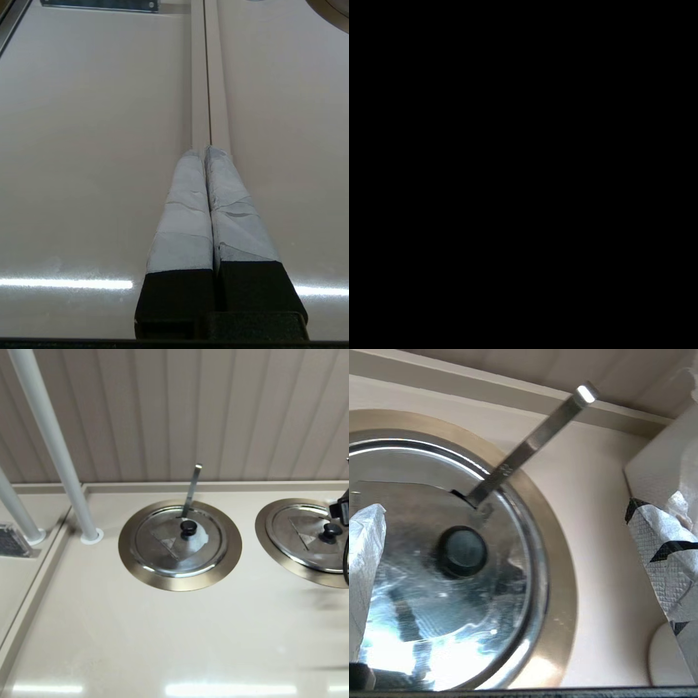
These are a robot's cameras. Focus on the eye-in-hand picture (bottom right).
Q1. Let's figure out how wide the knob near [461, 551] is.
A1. About 4 cm.

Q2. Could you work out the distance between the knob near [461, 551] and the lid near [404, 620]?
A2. About 7 cm.

